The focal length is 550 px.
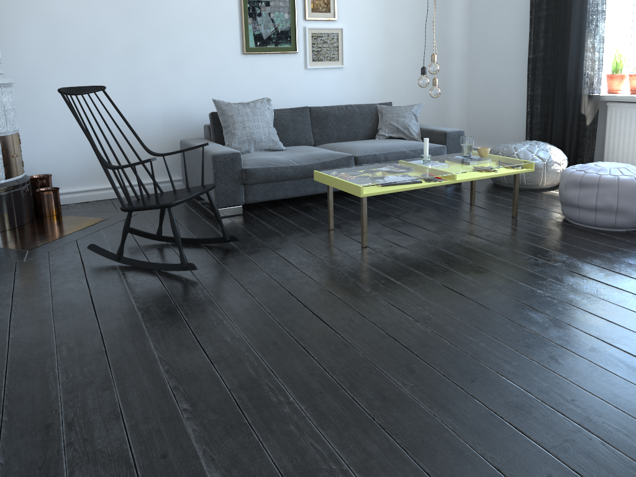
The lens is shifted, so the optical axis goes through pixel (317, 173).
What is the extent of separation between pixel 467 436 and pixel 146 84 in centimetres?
401

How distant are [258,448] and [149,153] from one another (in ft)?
7.25

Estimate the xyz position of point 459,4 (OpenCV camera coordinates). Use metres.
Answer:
(1.59, -1.90, 6.16)

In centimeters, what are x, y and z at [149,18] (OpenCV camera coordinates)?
(-144, -133, 468)

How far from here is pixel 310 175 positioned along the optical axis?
4305 mm

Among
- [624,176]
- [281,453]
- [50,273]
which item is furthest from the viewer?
[624,176]

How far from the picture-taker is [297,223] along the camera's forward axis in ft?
12.7

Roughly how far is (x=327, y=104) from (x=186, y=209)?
1967 mm

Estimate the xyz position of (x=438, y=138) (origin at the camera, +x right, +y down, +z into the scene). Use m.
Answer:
(1.10, -0.32, 5.00)

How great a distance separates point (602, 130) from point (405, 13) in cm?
229

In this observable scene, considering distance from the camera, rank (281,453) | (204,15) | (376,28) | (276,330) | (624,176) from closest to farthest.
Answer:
(281,453)
(276,330)
(624,176)
(204,15)
(376,28)

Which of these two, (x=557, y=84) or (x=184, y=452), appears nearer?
(x=184, y=452)

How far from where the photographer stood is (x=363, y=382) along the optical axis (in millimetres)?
1899

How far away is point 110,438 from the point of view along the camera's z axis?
1.64 m

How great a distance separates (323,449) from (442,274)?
1445 mm

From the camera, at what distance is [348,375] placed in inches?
76.5

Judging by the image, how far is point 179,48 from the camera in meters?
4.84

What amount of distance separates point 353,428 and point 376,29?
4686 millimetres

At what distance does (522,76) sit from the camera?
5676 millimetres

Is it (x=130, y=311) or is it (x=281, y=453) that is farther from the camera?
(x=130, y=311)

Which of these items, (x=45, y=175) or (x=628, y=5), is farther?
(x=628, y=5)

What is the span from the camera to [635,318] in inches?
91.2

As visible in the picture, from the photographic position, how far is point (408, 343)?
2157mm
